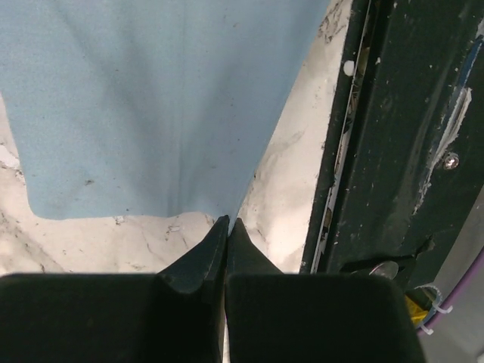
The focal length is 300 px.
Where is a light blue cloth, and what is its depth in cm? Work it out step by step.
Location: (145, 103)
Edges: (7, 110), (281, 110)
Size in pixels = 281 − 7 = 274 px
Real size ≈ 11.7 cm
Distance = focal length × real size ÷ size in pixels = 300 × 11.7 ÷ 274 = 12.8 cm
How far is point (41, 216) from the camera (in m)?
0.140
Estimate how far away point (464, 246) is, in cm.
26.7
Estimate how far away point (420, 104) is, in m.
0.175
